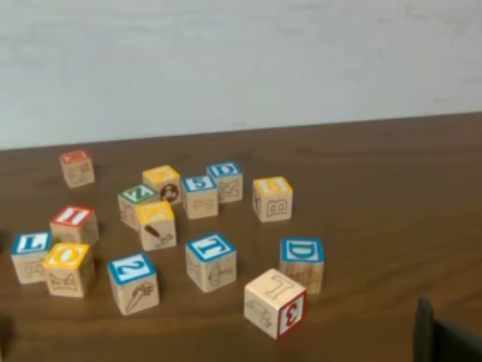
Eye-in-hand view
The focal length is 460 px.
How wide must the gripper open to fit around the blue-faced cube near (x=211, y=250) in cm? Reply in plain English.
Probably around 3.7 cm.
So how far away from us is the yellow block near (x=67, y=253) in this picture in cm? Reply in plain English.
35.4 cm, roughly.
